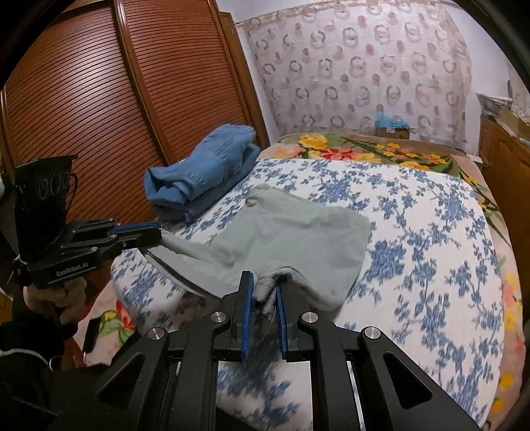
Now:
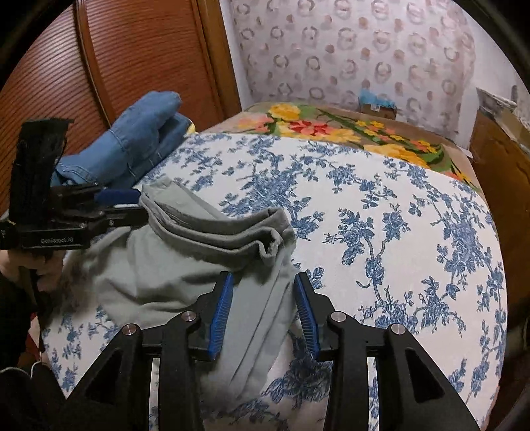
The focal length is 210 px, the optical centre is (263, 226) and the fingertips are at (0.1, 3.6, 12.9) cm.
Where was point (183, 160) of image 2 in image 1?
[264, 176]
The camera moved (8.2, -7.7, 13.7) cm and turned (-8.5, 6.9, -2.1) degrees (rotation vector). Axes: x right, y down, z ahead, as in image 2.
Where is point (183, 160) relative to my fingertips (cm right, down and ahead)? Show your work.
Match in image 1: (264, 176)
Lens distortion: too large to triangulate
Estimated depth: about 30.7 cm
Right of the camera: about -12.8 cm
Down from the camera: about -10.5 cm
From the fingertips = (right, down, depth) - fingertips = (-12.8, -10.5, 30.7) - (0.1, 3.6, 12.9) = (-12.9, -14.1, 17.8) cm
Between the fingers? no
